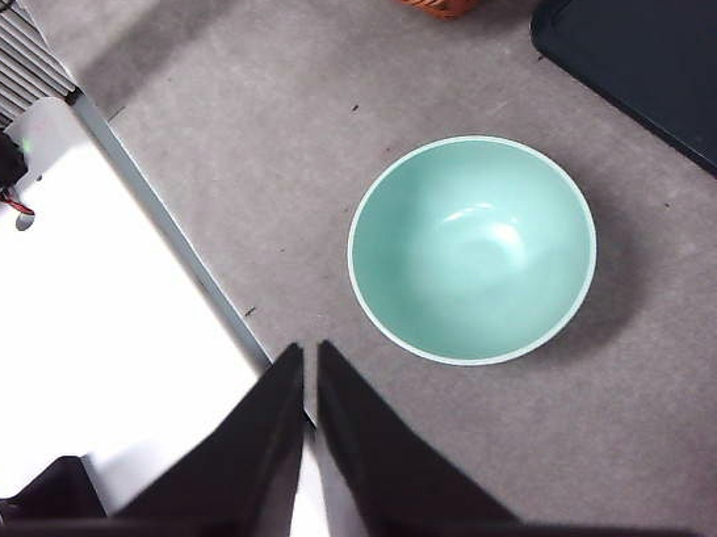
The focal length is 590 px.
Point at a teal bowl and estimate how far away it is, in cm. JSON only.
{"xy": [473, 247], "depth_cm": 34.5}
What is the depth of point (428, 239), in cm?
35.1
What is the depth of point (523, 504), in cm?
29.4
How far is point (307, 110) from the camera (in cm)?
42.7
